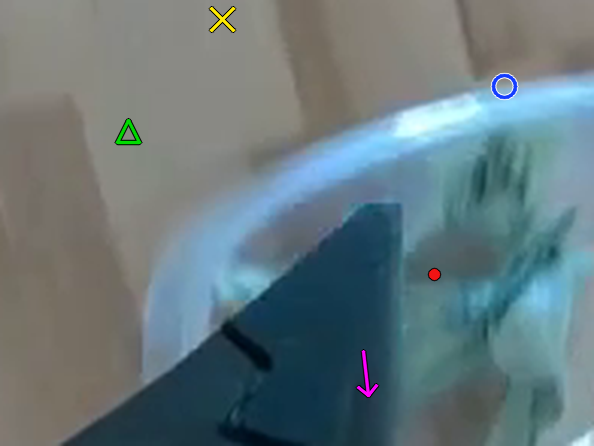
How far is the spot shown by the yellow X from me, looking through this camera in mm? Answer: Close to 196 mm.
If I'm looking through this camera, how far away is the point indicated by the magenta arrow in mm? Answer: Somewhere near 79 mm.
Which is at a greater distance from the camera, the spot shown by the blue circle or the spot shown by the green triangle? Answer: Probably the spot shown by the blue circle.
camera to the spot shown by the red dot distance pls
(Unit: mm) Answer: Depth: 214 mm.
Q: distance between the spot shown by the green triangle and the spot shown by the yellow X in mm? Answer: Approximately 29 mm.
